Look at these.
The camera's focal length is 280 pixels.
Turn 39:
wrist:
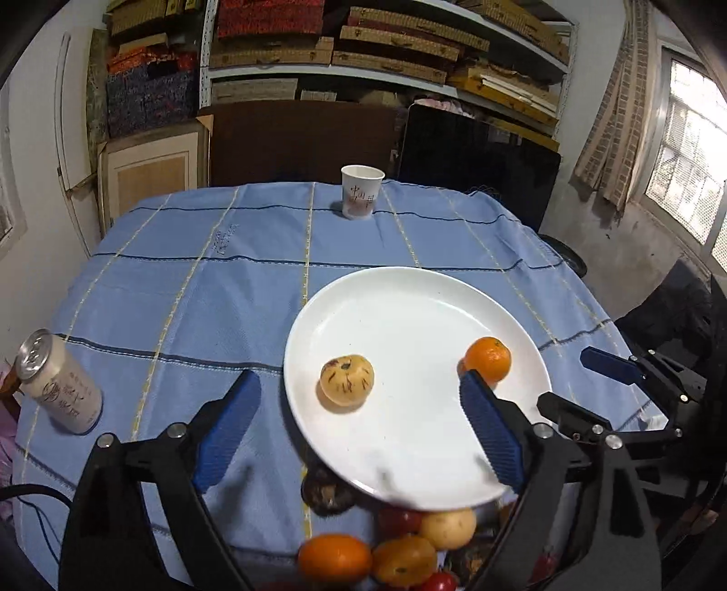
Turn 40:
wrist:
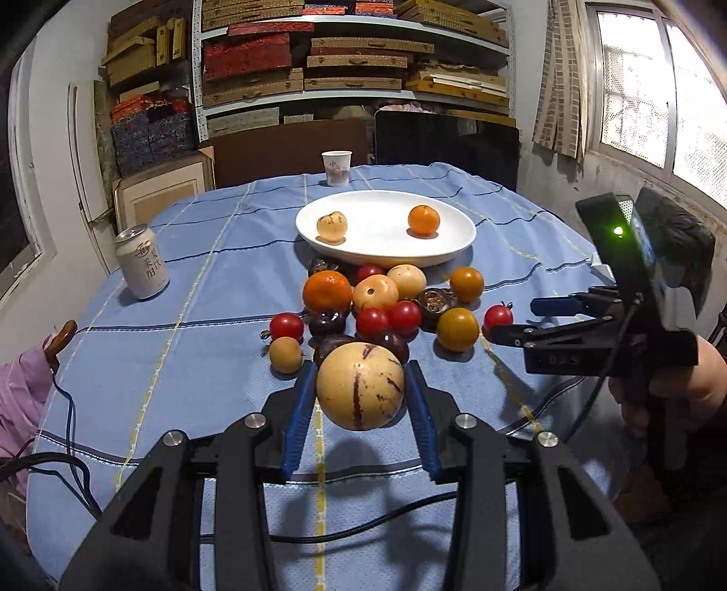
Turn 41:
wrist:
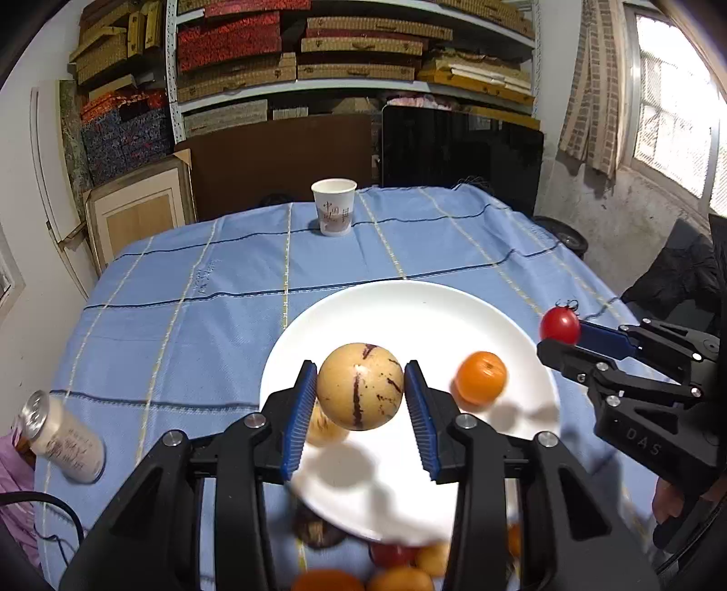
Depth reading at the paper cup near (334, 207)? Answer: approximately 421 mm
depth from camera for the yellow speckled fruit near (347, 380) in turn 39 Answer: approximately 196 mm
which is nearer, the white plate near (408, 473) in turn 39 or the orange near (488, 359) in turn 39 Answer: the white plate
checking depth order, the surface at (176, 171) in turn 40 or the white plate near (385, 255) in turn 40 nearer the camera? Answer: the white plate near (385, 255) in turn 40
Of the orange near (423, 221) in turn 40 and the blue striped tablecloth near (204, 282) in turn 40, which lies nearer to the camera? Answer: the blue striped tablecloth
